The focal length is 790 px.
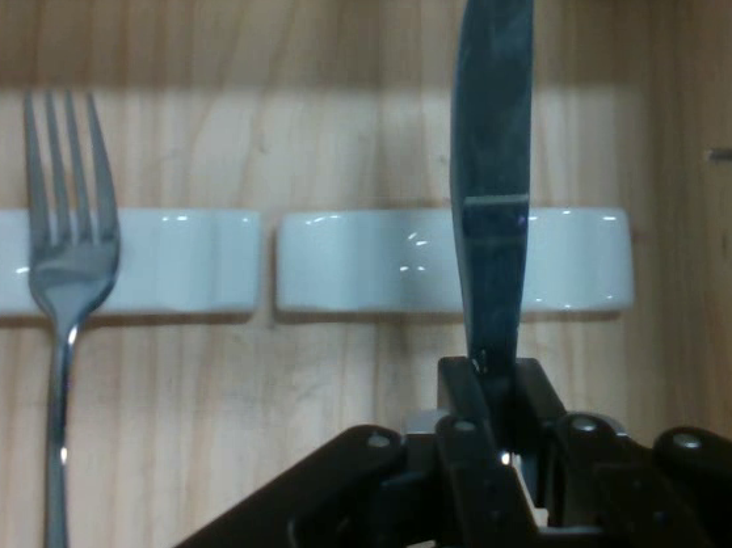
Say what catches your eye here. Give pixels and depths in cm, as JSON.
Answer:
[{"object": "fork", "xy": [67, 261], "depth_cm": 24.8}]

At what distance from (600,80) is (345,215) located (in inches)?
3.90

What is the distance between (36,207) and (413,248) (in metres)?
0.121

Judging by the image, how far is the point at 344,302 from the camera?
0.823 feet

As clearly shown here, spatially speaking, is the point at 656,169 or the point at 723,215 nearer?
the point at 723,215

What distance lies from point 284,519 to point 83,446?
164mm

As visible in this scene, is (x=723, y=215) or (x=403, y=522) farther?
(x=723, y=215)

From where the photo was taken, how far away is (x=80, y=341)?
0.258 m

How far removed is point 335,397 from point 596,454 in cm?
13.7

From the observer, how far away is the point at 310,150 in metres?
0.266

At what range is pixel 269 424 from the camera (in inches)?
10.05

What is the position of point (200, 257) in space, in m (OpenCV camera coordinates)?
(-0.053, -0.005, 0.251)

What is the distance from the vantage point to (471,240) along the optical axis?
0.178 m

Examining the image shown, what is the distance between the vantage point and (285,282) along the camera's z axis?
0.252 m

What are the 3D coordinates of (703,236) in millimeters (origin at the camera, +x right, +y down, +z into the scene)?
(107, -12, 255)

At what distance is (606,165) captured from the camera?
26.7 cm

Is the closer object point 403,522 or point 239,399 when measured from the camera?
point 403,522

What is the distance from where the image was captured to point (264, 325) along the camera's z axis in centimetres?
25.9
